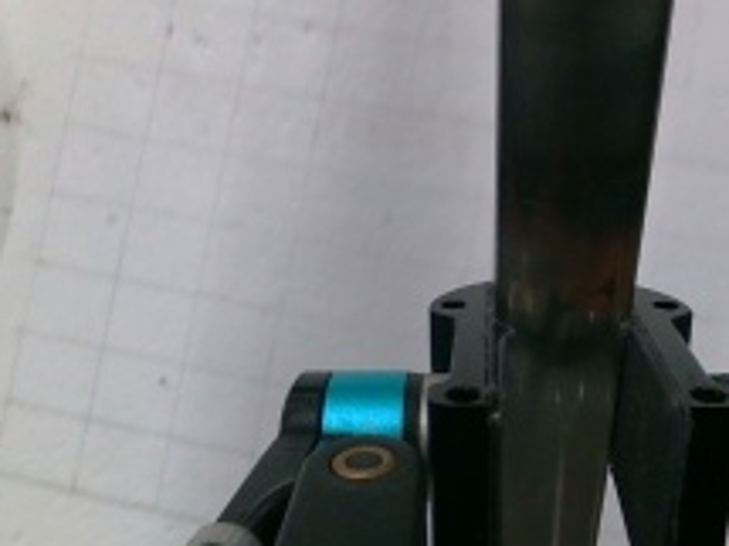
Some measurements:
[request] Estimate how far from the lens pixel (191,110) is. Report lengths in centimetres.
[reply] 21.6 centimetres.
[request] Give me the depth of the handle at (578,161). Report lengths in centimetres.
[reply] 7.7 centimetres.
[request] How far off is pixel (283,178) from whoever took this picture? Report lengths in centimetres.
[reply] 20.8 centimetres.
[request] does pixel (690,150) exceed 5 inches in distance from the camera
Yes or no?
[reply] Yes.
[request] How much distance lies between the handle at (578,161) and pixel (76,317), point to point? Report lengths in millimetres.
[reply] 175 millimetres.
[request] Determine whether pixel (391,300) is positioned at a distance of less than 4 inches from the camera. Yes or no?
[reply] No.
